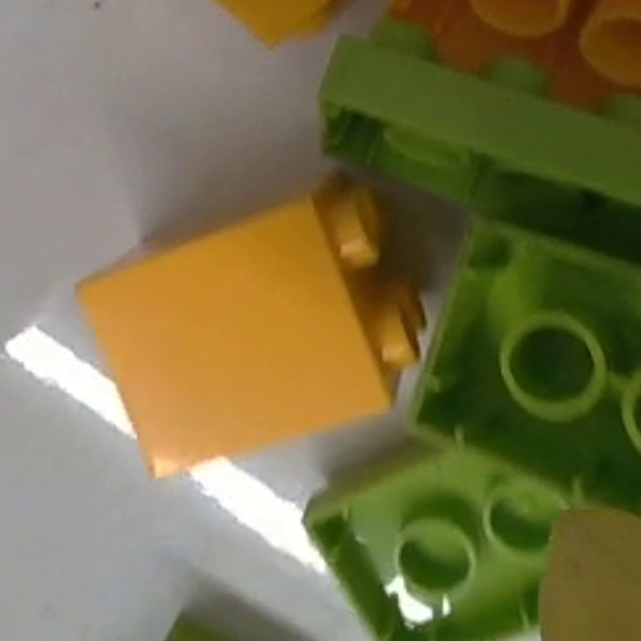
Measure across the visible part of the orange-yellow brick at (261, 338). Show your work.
Real size ≈ 3.2 cm
Opposite edges: (216, 229), (302, 437)
Apparent size = √((302 − 216)² + (437 − 229)²) = 225 px
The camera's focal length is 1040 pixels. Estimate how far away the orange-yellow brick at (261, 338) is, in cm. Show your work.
Depth = focal length × real size / apparent size = 1040 × 3.2 / 225 = 14.8 cm
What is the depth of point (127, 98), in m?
0.180
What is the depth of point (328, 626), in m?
0.184
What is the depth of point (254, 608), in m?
0.187
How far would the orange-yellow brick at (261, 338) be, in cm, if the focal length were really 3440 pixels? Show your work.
Depth = focal length × real size / apparent size = 3440 × 3.2 / 225 = 48.9 cm
